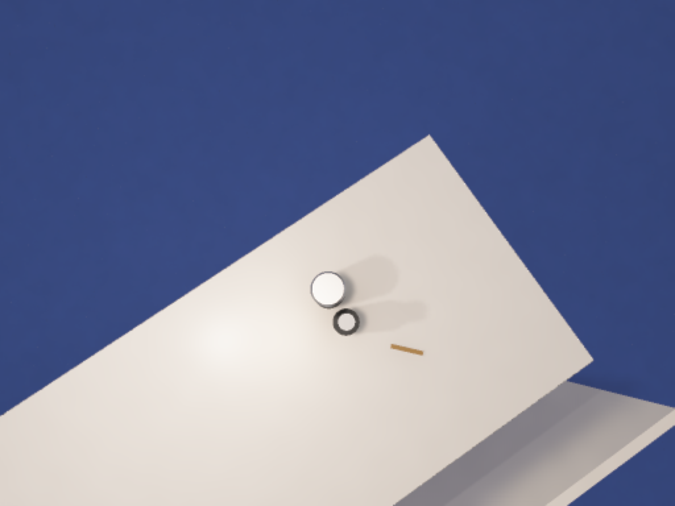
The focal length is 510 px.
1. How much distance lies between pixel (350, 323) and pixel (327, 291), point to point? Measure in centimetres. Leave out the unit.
7.4
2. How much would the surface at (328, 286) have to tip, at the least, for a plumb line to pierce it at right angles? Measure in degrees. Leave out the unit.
0
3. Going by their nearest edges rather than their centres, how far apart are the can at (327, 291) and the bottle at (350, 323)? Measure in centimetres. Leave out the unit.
1.1
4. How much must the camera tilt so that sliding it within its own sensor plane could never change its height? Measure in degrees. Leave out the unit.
8
